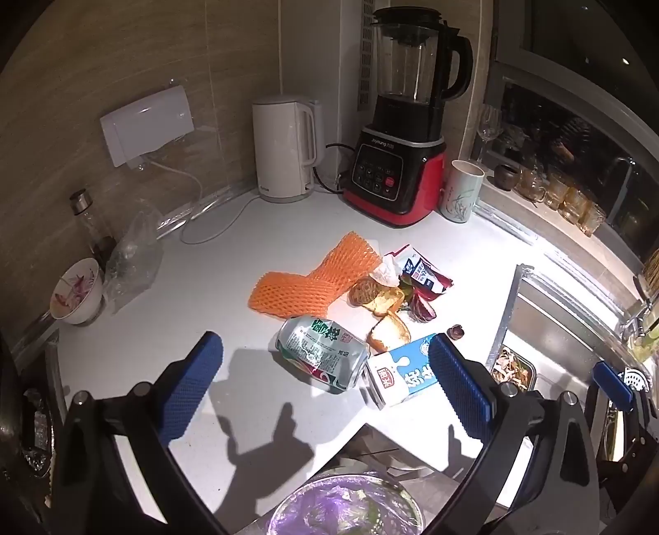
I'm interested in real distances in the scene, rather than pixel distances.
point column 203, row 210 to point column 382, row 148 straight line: 45 cm
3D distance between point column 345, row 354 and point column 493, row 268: 39 cm
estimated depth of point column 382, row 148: 47 cm
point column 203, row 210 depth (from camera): 59 cm
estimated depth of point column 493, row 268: 46 cm
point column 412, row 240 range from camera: 52 cm
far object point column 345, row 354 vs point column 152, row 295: point column 152, row 295
